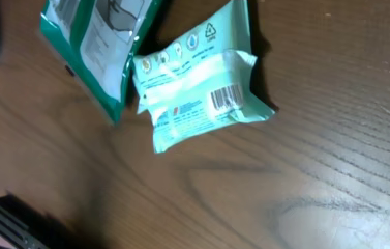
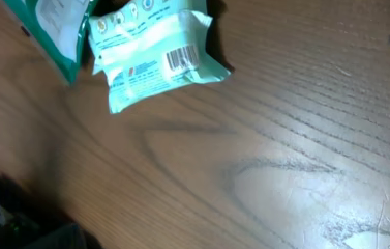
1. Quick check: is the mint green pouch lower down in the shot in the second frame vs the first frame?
No.
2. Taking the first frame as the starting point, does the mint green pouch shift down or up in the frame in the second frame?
Up.
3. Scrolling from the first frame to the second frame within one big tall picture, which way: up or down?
Down.
